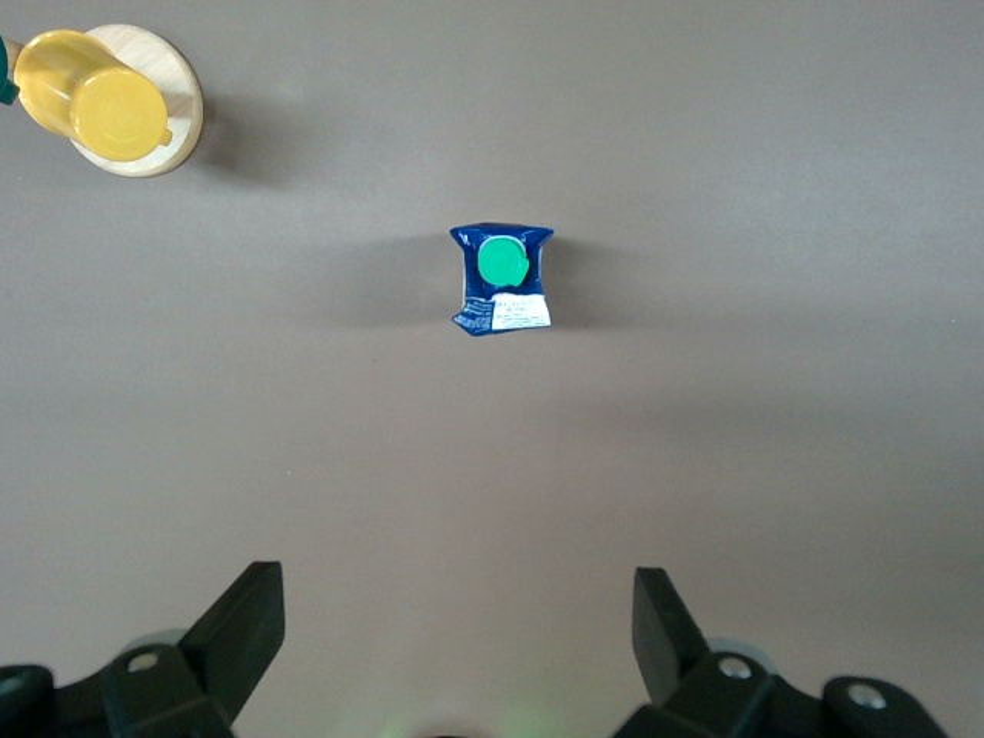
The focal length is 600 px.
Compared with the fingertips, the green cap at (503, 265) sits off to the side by 0.014 m right.
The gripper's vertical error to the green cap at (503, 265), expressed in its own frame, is 0.114 m up.
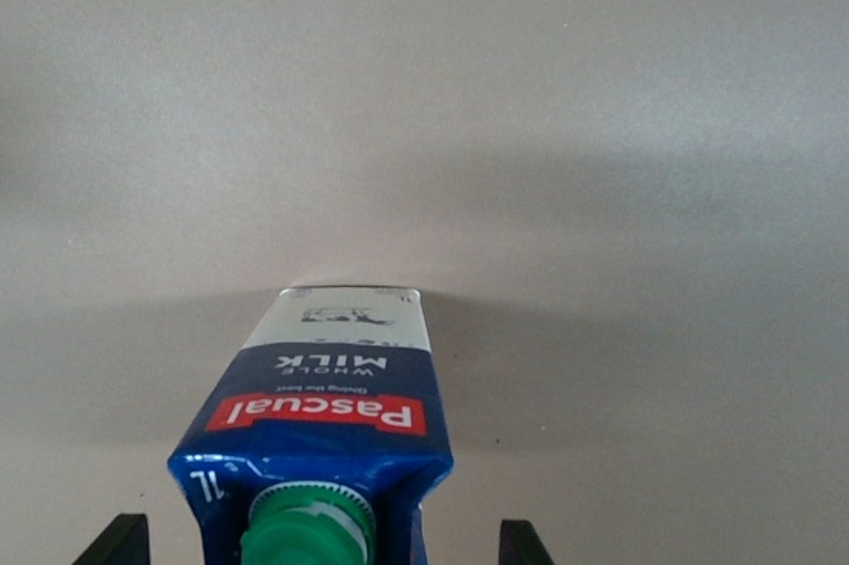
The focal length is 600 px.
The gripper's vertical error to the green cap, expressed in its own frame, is 0.019 m up.
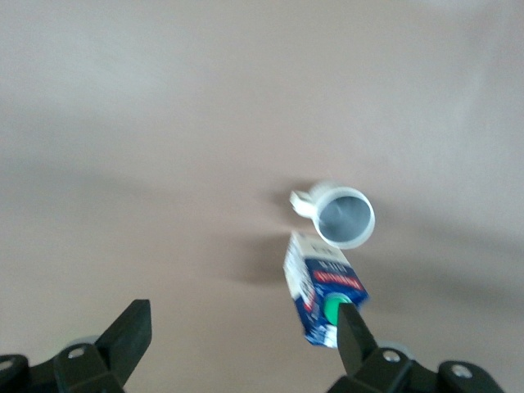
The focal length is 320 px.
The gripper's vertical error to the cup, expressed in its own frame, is 0.009 m up.
